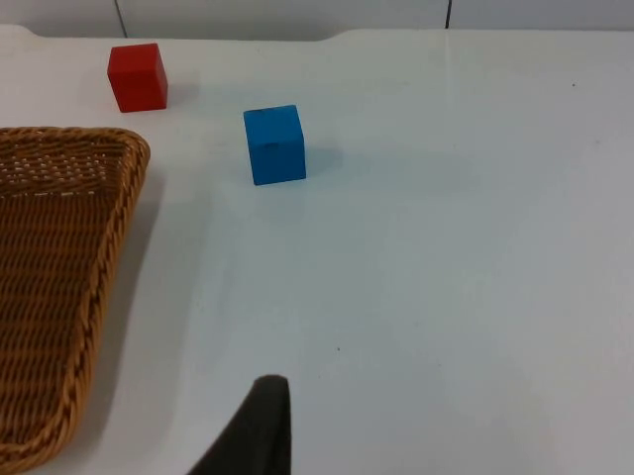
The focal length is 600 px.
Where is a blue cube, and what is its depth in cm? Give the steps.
Pixel: (274, 145)
Opposite edges: (270, 106), (281, 182)
Size in pixels = sqrt((281 - 270)^2 + (182 - 106)^2) = 77 px
Real size ≈ 6.9 cm
Distance from the camera = focal length * real size / size in pixels = 600 * 6.9 / 77 = 53.8 cm
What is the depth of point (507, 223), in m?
0.53
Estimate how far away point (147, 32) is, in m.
0.77
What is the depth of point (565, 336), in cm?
45.0
